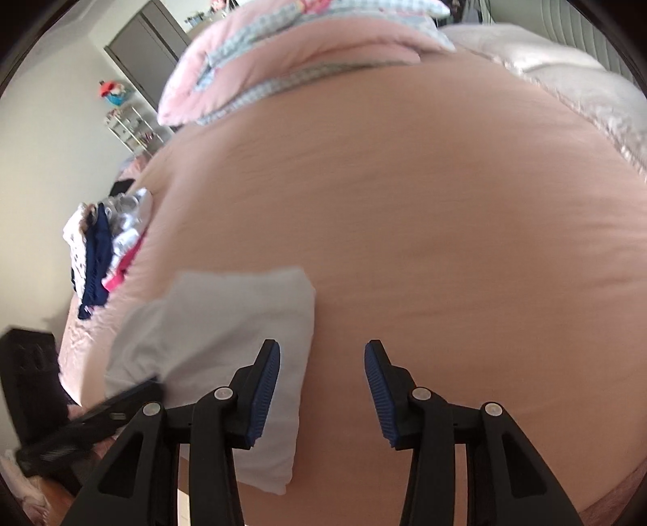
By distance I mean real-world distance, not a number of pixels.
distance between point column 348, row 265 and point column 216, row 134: 24 in
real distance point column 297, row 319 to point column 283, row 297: 1 in
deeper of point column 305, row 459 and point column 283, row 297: Point column 283, row 297
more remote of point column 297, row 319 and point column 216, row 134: Point column 216, row 134
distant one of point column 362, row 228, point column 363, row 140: Point column 363, row 140
